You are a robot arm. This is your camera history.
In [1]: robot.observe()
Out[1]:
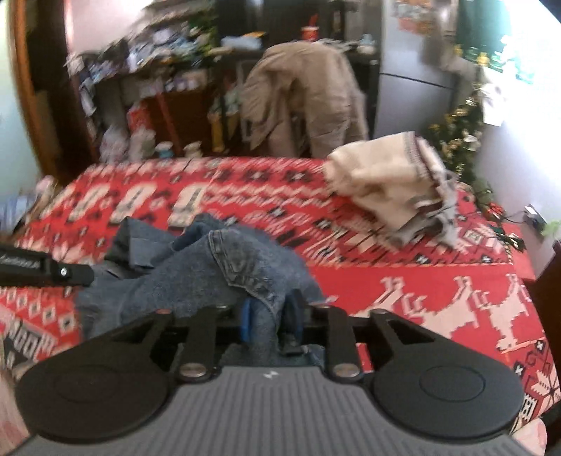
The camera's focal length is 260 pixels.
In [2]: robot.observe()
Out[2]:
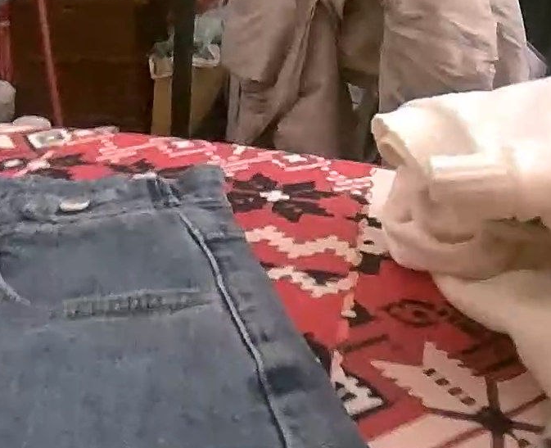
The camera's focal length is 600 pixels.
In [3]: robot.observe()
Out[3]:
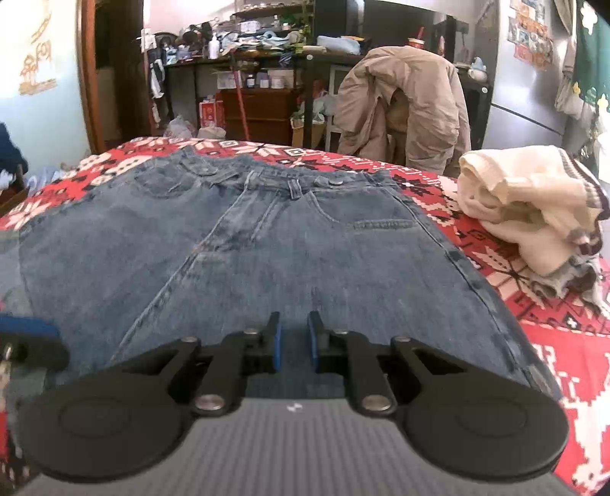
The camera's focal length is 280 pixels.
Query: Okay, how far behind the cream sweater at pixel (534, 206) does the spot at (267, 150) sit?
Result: 10.3 inches.
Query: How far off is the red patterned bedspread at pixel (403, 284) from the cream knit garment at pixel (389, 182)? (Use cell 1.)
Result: 5.3 inches.
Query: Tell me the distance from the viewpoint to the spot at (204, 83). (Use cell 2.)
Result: 65.3 inches.
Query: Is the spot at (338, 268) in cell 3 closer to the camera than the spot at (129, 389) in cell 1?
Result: No.
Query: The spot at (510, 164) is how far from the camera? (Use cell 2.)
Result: 6.9 inches.
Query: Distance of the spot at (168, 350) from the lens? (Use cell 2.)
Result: 8.2 inches.
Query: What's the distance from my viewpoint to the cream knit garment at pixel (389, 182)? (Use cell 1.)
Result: 12.5 inches.
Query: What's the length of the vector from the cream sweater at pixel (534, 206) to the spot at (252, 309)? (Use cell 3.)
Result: 10.9 inches.
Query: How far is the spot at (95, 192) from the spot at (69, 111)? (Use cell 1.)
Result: 91.2 inches.
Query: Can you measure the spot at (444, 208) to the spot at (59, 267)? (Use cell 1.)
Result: 19.0 inches.
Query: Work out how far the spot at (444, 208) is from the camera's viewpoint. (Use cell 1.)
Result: 13.7 inches.
